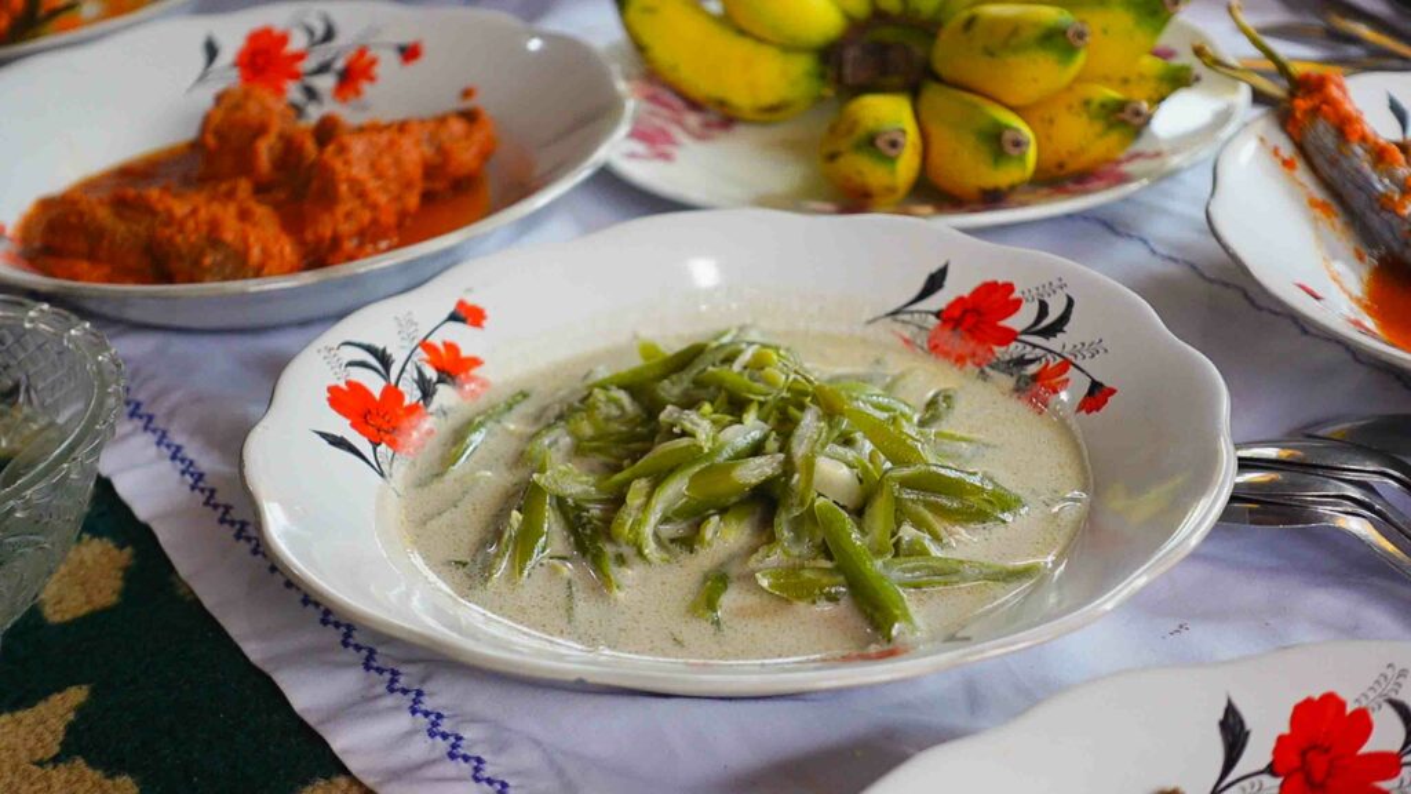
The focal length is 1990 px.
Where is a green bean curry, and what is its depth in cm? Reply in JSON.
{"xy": [747, 499], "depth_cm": 45.0}
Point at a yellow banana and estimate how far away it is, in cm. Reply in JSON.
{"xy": [1082, 127], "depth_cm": 58.9}
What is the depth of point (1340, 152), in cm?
54.2
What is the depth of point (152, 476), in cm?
50.2
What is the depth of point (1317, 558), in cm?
45.3
